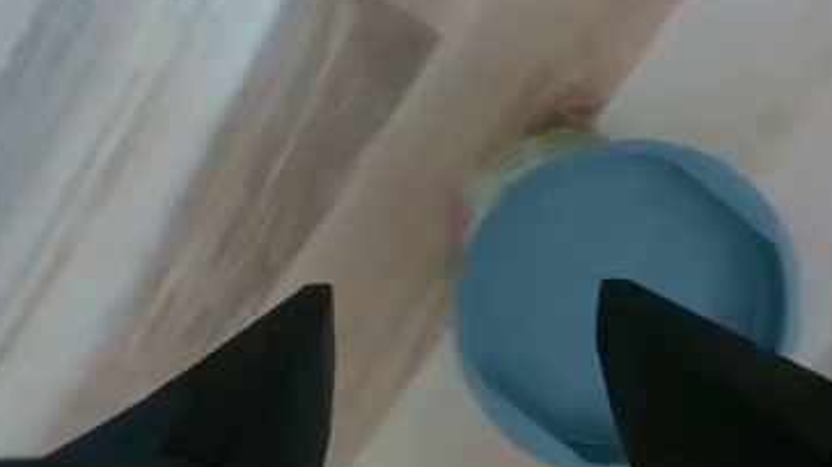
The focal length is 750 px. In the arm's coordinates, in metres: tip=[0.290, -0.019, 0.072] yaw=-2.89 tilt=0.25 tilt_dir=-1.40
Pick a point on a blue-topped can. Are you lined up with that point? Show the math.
Blue-topped can: at (564, 266)
Spot straight below the gripper: (449, 275)
Gap right in the picture ≈ 0.022 m
Gap up in the picture ≈ 0.001 m
Picture right, in the arm's axes = (cos(yaw), sin(yaw)) = (cos(-2.89), sin(-2.89)) = (-0.969, -0.249)
Picture up, in the arm's axes = (-sin(yaw), cos(yaw)) = (0.249, -0.969)
Move = gap right × picture right + gap up × picture up = 0.022 × (-0.969, -0.249) + 0.001 × (0.249, -0.969) = (-0.021, -0.006) m
Goal = tip + move = (0.290, -0.019) + (-0.021, -0.006) = (0.269, -0.025) m
Length of the move = √((-0.021)² + (-0.006)²) = 0.022 m
Lined up (within 0.02 m)? 0.022 ≥ 0.02, so no
